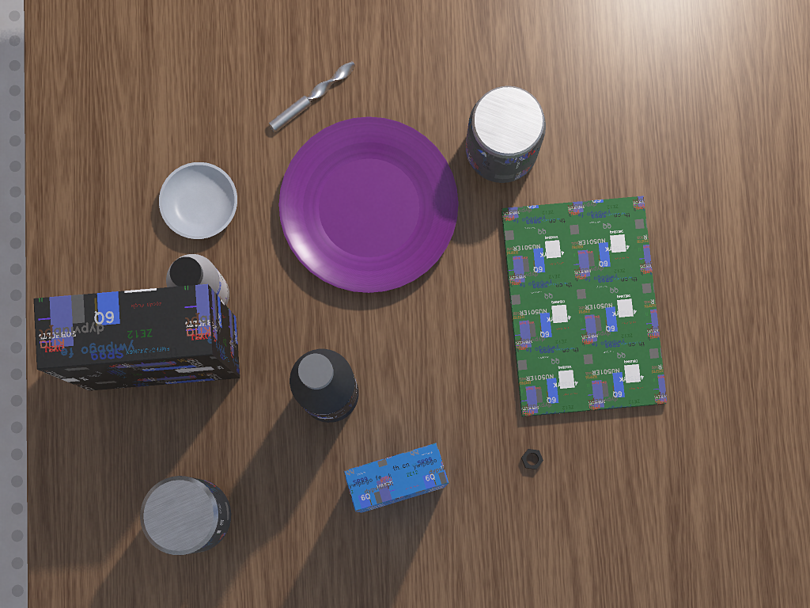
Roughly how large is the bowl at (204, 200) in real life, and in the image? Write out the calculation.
Physical size ≈ 8.0 cm
Edge pixels: (159, 200), (236, 200)
Size in pixels = 236 − 159 = 77 px
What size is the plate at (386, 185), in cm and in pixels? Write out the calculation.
Physical size ≈ 18.4 cm
Edge pixels: (305, 267), (431, 141)
Size in pixels = √((431 − 305)² + (267 − 141)²) = 178 px
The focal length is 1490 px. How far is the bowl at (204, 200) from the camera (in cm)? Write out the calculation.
Depth = focal length × physical size ÷ size in pixels = 1490 × 8.0 ÷ 77 = 154.8 cm
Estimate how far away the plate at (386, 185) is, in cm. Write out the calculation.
Depth = focal length × physical size ÷ size in pixels = 1490 × 18.4 ÷ 178 = 154.0 cm
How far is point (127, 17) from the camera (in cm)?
158.4
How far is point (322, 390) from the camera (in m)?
1.329
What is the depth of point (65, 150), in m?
1.563
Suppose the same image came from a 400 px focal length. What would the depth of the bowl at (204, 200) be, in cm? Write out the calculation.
Depth = focal length × physical size ÷ size in pixels = 400 × 8.0 ÷ 77 = 41.6 cm
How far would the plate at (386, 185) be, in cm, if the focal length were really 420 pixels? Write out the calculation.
Depth = focal length × physical size ÷ size in pixels = 420 × 18.4 ÷ 178 = 43.4 cm
